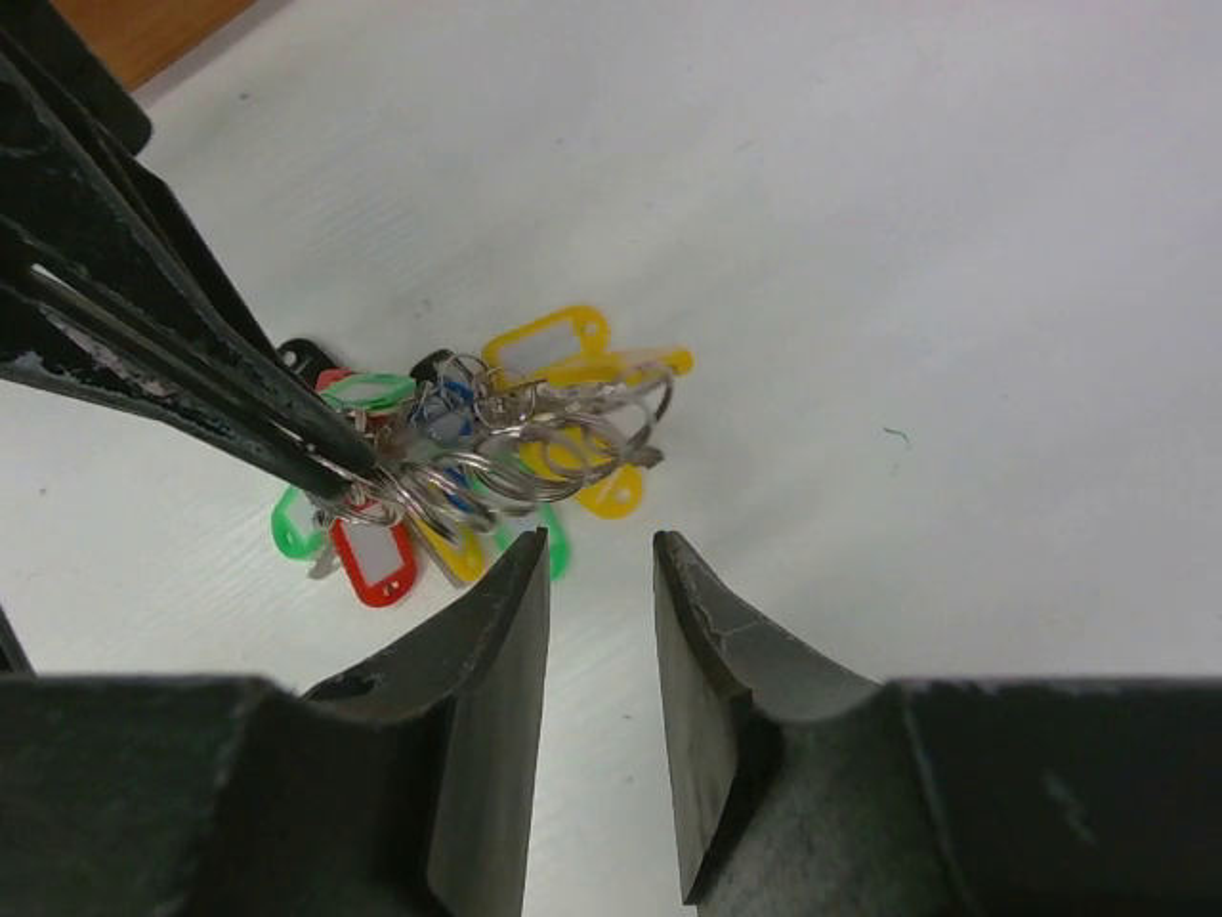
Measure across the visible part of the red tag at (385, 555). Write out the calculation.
Actual size ~ 2.3 cm
Opposite edges: (346, 568), (411, 547)
Apparent size = sqrt((411 - 346)**2 + (568 - 547)**2) = 68 px
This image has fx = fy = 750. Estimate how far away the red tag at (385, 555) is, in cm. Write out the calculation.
Depth = focal length * actual size / apparent size = 750 * 2.3 / 68 = 25.4 cm
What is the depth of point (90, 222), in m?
0.10
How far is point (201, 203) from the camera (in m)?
0.29
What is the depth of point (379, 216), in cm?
28.4
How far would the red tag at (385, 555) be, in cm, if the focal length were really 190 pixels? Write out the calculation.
Depth = focal length * actual size / apparent size = 190 * 2.3 / 68 = 6.4 cm
